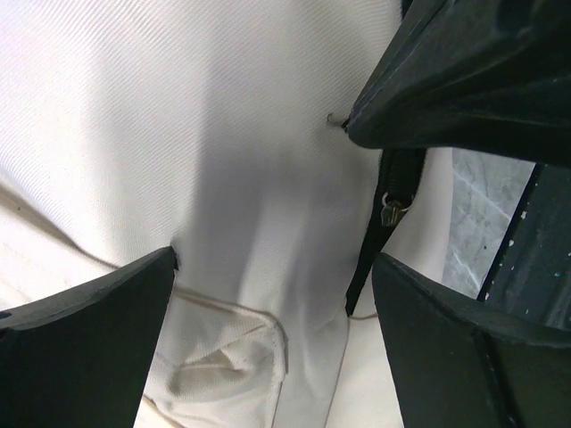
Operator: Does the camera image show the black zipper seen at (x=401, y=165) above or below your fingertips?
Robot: above
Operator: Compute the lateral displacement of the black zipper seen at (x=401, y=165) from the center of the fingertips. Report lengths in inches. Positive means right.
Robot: 2.1
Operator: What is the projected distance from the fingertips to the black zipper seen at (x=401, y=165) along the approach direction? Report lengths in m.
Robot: 0.025
